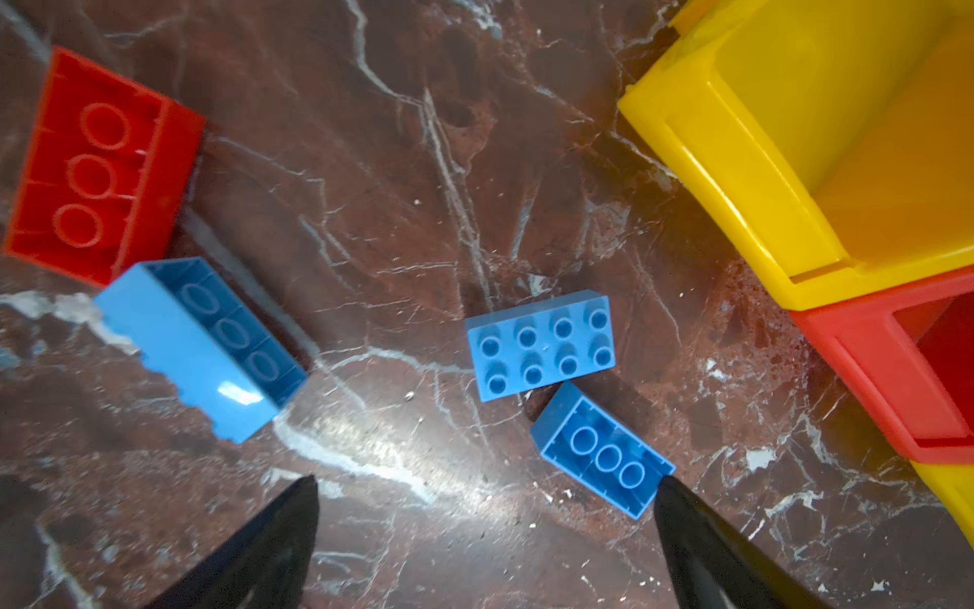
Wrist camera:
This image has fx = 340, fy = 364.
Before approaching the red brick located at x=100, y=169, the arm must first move 127 millimeters to the left and 74 millimeters up.
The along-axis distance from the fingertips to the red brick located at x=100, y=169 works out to 61 millimeters.
